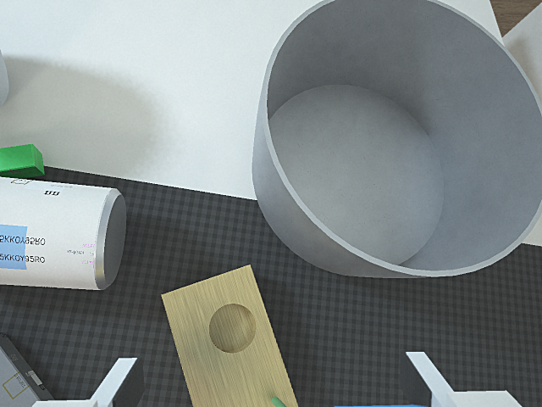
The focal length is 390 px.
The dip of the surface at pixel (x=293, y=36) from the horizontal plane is 86°.
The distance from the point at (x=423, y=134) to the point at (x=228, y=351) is 28 cm.
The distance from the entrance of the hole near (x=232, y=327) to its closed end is 2 cm.
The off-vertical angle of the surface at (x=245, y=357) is 90°.
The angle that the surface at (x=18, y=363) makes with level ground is 89°.
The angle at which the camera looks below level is 71°.
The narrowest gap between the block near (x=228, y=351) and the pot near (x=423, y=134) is 4 cm.
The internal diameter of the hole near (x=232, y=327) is 4 cm.
